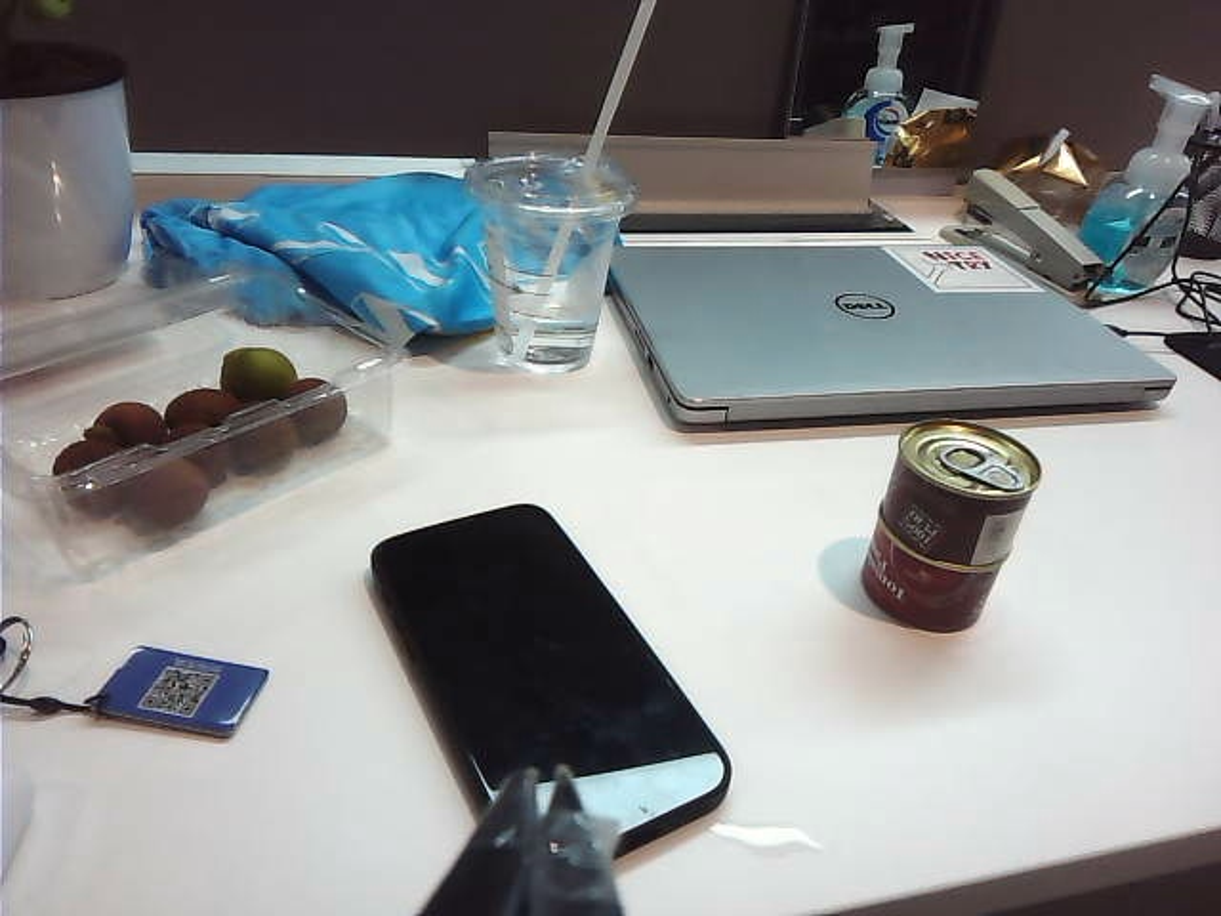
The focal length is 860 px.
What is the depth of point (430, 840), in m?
0.269
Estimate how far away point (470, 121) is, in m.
0.778
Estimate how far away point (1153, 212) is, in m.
0.673
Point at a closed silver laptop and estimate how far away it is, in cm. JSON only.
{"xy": [888, 325], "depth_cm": 56.6}
